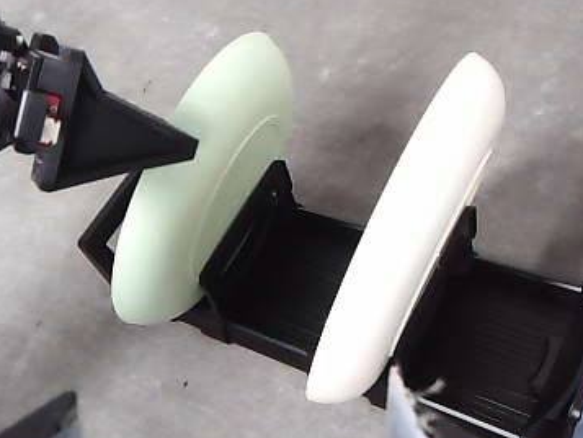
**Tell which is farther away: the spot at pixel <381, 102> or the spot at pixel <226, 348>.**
the spot at pixel <381, 102>

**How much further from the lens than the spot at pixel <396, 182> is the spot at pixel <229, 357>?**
7.7in

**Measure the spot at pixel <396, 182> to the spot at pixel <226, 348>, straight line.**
9.5in

